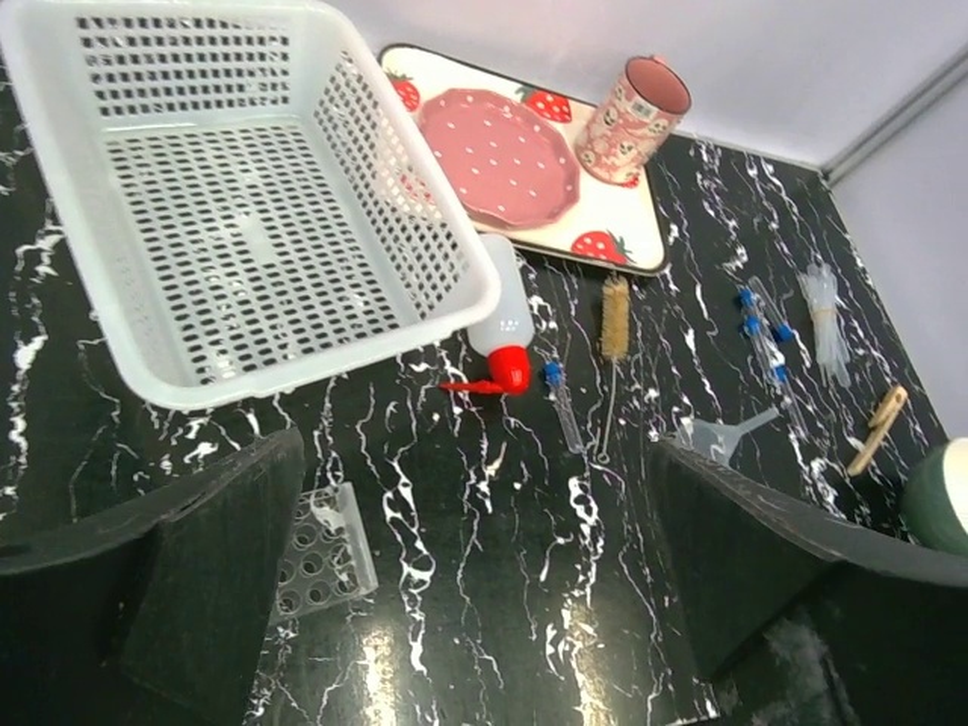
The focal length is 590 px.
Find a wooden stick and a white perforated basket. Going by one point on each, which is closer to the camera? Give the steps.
Wooden stick: pixel (882, 419), depth ≈ 70.6 cm
White perforated basket: pixel (269, 235), depth ≈ 51.4 cm
Compare the depths: 51.4 < 70.6
Closer: white perforated basket
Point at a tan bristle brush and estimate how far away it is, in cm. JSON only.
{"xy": [616, 286], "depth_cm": 62.2}
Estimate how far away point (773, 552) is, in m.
0.087
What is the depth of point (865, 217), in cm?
94.4
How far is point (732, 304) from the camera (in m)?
0.715
